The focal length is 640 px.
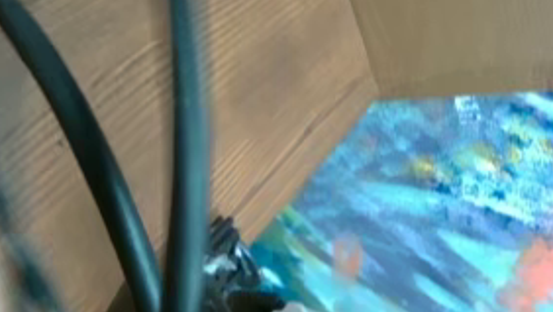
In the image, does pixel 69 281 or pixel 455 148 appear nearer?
pixel 69 281

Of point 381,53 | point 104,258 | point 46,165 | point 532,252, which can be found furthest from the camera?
point 532,252

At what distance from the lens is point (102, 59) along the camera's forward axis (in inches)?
22.53

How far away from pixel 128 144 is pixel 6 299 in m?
0.18

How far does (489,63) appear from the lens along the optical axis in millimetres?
896

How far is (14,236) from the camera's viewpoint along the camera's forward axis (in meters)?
0.50

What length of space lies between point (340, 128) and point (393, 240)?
34.9 cm

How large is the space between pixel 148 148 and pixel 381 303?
2.588 feet

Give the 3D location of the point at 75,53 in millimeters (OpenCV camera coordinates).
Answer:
(-180, -91, 547)

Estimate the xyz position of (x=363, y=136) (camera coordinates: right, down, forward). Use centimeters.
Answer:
(13.9, -3.5, 108.8)

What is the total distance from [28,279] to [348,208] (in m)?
0.76

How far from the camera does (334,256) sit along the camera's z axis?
1285 mm

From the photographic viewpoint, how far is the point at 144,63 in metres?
0.61

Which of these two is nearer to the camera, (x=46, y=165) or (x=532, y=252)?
(x=46, y=165)

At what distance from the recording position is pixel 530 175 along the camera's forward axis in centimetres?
97.8

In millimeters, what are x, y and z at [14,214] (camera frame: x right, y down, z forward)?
(-212, 49, 500)

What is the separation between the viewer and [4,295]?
494 mm

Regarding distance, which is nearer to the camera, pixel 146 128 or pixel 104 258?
pixel 104 258

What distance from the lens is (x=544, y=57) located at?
0.86 meters

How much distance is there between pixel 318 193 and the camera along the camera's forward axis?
3.987 feet

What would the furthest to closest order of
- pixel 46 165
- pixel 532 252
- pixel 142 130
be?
pixel 532 252
pixel 142 130
pixel 46 165

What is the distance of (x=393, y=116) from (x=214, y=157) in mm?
425

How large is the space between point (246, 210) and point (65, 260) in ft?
0.81
